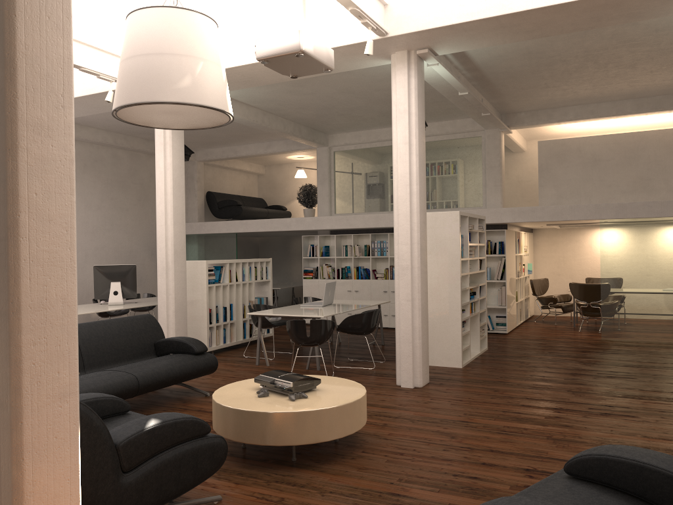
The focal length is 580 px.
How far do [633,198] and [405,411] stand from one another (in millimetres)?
9170

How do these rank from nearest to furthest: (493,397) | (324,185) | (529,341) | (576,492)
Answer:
(576,492), (493,397), (529,341), (324,185)

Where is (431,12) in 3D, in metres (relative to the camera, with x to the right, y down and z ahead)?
(1.26, -3.18, 7.74)

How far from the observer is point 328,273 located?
15941mm

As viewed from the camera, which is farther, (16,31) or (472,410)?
(472,410)

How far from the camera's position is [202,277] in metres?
11.5

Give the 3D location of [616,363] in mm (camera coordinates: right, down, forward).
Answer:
(4885, 1942, 10158)

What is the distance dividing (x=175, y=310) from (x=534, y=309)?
449 inches

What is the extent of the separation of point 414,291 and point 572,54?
5041mm

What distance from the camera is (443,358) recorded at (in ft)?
33.4

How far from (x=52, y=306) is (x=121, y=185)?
14.1 meters

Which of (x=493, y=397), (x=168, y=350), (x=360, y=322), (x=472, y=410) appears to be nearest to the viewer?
(x=472, y=410)

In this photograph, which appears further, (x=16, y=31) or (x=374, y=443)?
(x=374, y=443)

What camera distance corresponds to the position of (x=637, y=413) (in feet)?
23.4

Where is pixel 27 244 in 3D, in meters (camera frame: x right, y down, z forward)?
(-1.60, -0.04, 3.01)

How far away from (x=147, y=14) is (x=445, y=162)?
32.9 feet

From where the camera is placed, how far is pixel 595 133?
16.8 metres

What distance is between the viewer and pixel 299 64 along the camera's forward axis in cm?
605

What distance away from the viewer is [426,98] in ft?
41.6

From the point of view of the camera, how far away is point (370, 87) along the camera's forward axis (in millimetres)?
11755

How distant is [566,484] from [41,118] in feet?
12.1

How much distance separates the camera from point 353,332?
33.5ft

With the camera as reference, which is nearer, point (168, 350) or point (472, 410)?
point (472, 410)
